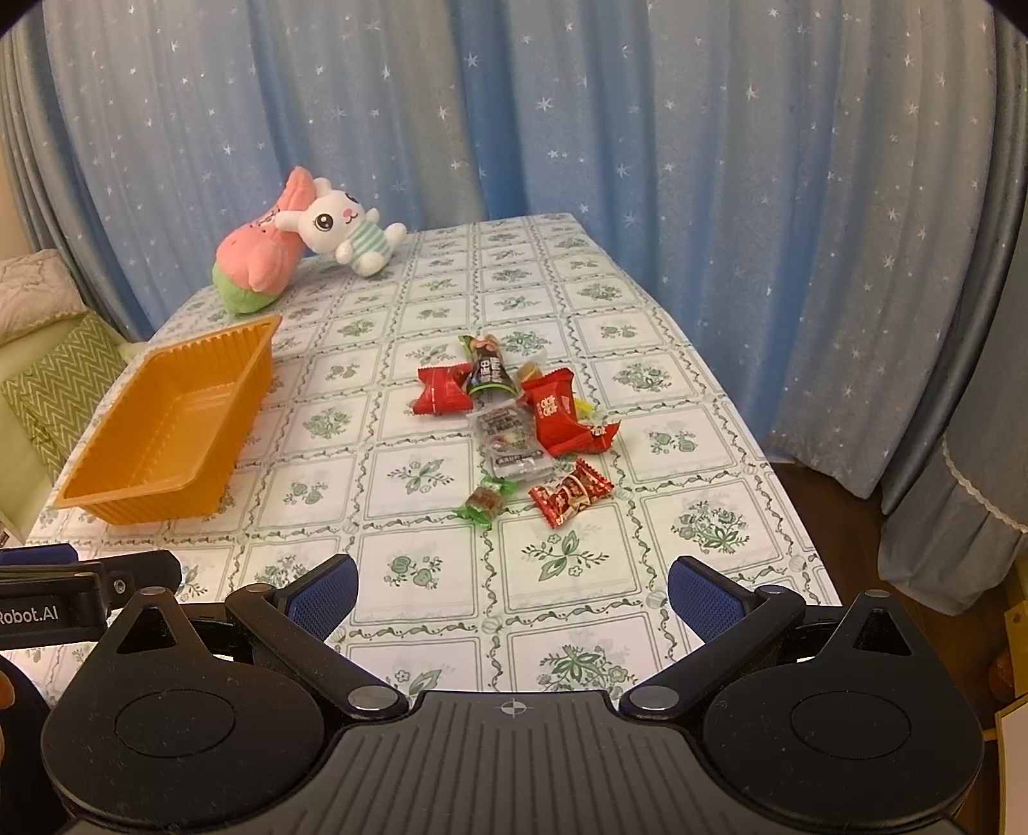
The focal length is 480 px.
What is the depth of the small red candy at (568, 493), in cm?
34.7
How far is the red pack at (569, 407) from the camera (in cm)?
38.1
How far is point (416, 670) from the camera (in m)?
0.26
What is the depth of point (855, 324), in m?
0.93
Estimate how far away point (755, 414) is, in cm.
111.8
